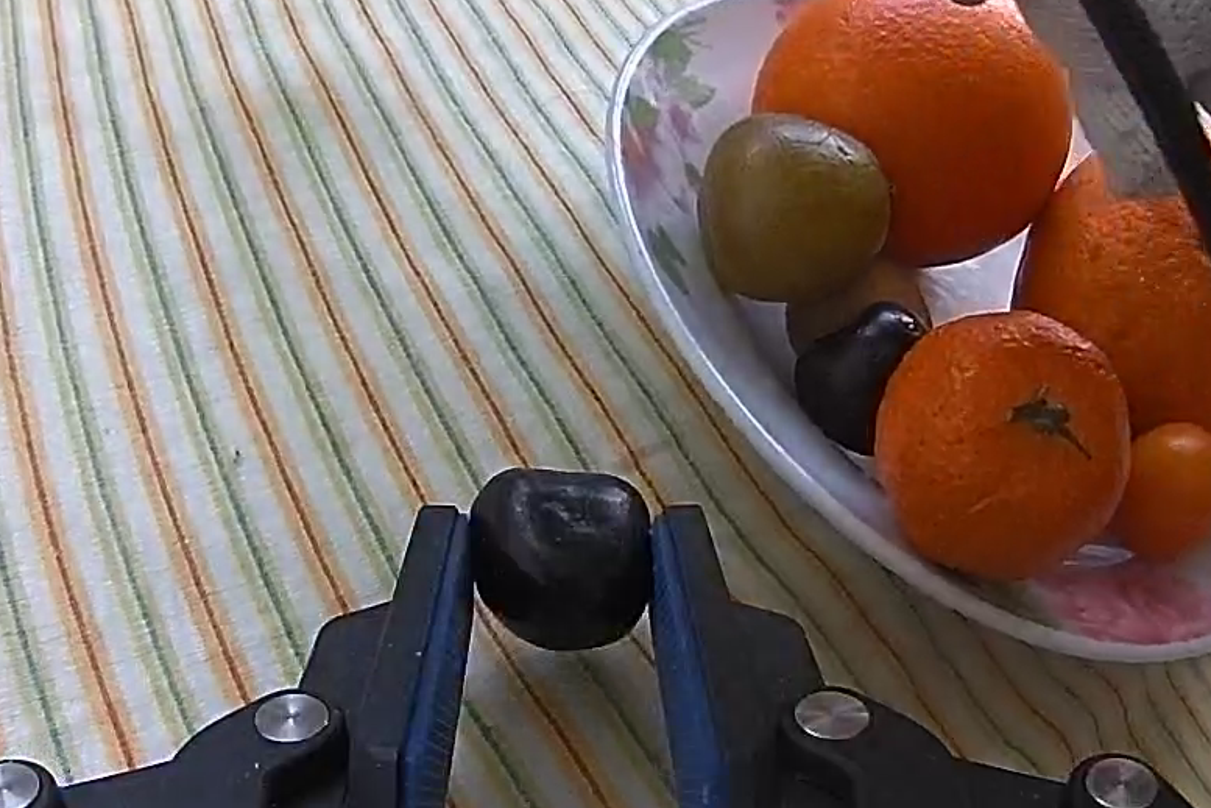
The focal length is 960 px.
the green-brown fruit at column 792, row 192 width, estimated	31 millimetres
